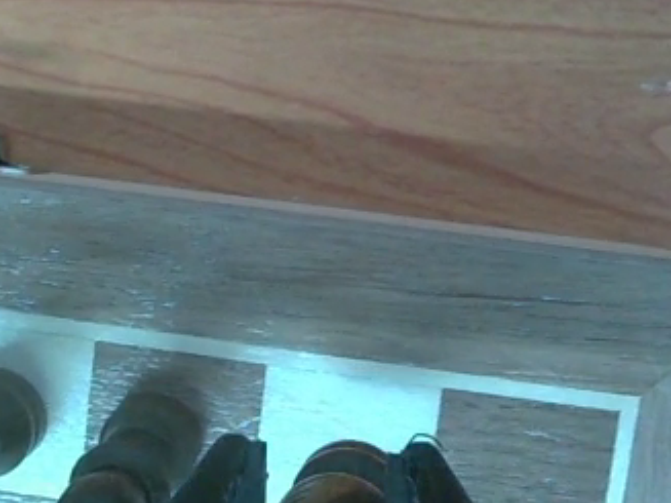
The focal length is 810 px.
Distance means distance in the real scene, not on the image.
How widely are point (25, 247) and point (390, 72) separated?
76mm

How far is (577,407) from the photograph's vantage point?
140mm

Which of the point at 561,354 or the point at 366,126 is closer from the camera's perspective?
the point at 561,354

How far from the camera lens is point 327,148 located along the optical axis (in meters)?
0.161

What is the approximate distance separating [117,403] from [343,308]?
4.3 centimetres

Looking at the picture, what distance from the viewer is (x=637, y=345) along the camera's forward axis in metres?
0.139

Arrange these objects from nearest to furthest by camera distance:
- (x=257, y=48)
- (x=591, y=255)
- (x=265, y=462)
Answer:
(x=265, y=462), (x=591, y=255), (x=257, y=48)

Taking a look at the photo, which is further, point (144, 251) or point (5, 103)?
point (5, 103)

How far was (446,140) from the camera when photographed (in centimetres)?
16.0

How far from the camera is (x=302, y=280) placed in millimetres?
139

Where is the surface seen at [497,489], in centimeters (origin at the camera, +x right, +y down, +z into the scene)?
(2.8, 4.1, 14.3)

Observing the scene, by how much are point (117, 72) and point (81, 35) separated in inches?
0.42

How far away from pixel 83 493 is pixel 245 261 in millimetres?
47

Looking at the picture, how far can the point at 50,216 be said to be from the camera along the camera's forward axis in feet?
0.455

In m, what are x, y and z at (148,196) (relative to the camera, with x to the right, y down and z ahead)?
(-0.033, -0.010, 0.140)

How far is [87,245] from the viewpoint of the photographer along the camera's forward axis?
0.457ft

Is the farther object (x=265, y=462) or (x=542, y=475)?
(x=542, y=475)

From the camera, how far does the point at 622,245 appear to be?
0.497 ft

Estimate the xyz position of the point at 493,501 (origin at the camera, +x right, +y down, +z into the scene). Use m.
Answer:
(0.027, 0.043, 0.143)

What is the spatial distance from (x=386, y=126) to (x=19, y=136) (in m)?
0.075

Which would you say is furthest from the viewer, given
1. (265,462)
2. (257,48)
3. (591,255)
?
(257,48)

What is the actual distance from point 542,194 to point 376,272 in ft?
0.144

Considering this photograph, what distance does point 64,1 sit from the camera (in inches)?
6.23
